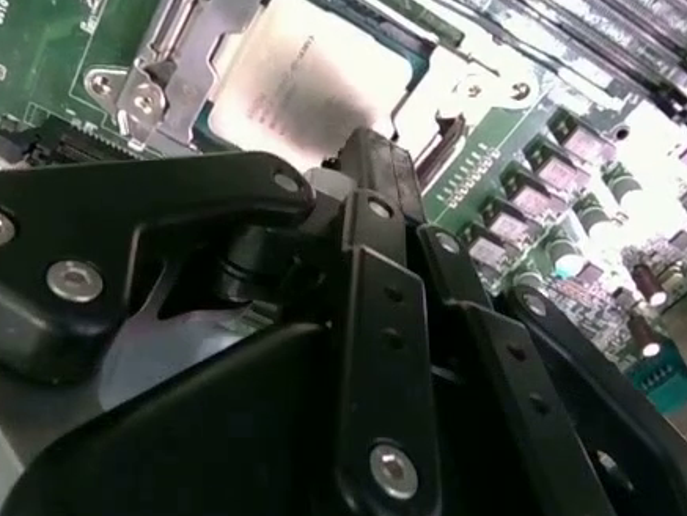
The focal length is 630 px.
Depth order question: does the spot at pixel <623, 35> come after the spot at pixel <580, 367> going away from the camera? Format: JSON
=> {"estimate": true}
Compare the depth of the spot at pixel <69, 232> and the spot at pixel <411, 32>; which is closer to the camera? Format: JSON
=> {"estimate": "spot at pixel <69, 232>"}
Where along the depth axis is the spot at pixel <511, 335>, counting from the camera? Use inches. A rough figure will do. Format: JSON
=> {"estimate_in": 4}
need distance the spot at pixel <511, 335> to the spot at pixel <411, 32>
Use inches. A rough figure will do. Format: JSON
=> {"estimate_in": 3}
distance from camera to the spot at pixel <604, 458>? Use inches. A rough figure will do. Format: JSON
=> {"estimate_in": 4}
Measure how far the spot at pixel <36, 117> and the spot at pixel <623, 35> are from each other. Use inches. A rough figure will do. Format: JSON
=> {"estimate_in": 6}
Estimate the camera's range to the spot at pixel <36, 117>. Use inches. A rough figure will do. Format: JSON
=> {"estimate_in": 7}
